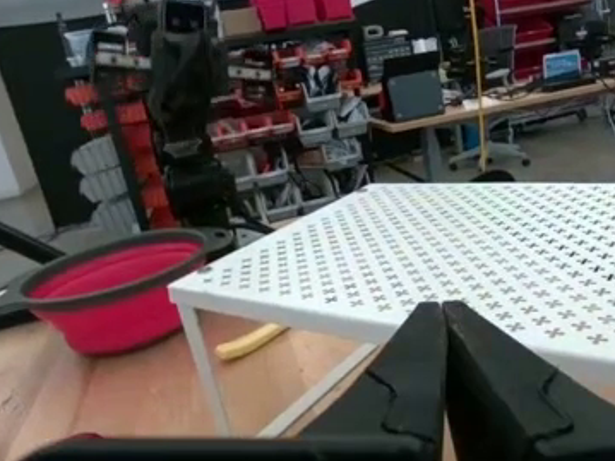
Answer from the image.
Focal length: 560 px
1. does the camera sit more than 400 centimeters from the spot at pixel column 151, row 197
No.
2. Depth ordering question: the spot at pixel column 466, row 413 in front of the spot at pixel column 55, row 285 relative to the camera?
Yes.
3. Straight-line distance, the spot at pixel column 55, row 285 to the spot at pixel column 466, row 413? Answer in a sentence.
The distance of the spot at pixel column 55, row 285 from the spot at pixel column 466, row 413 is about 64.1 centimeters.
